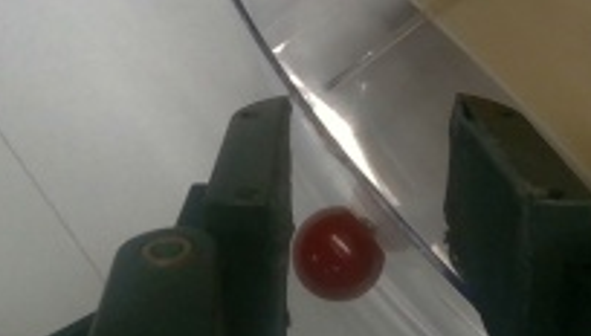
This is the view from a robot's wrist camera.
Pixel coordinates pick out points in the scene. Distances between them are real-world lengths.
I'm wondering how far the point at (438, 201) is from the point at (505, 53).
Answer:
1.7 inches.
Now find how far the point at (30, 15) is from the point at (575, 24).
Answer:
6.5 inches.
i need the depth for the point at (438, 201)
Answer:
6.9 inches.
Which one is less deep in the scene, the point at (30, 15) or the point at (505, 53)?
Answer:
The point at (505, 53).
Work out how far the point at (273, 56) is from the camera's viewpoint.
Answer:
7.5 inches.
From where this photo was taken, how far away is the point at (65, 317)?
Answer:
6.9 inches.
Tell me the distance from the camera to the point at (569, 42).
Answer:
6.5 inches.
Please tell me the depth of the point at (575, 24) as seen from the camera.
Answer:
6.6 inches.
